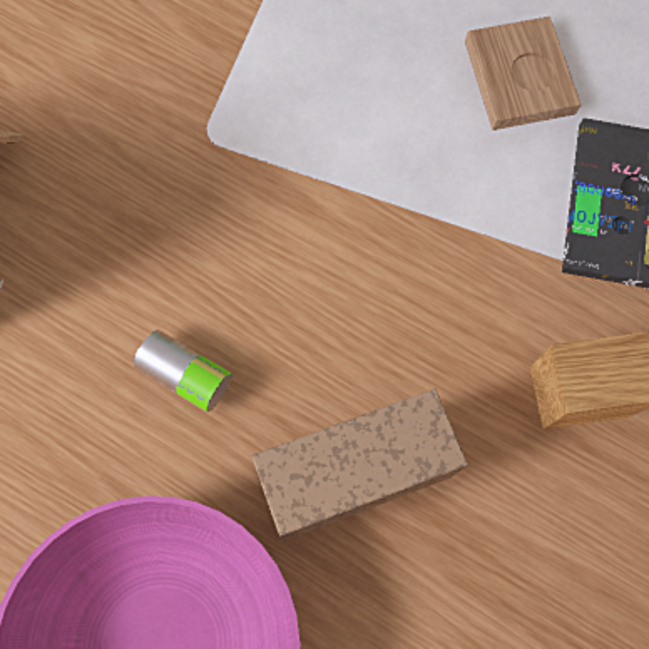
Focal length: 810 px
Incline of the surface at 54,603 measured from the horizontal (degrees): 48°
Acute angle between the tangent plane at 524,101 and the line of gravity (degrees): 90°
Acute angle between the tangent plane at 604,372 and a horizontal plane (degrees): 0°
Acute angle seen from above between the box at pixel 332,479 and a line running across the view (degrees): 20°
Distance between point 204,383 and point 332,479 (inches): 4 inches
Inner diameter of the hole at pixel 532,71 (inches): 1 inch
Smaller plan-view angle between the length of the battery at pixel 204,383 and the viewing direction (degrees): 62°
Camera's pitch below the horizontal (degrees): 72°
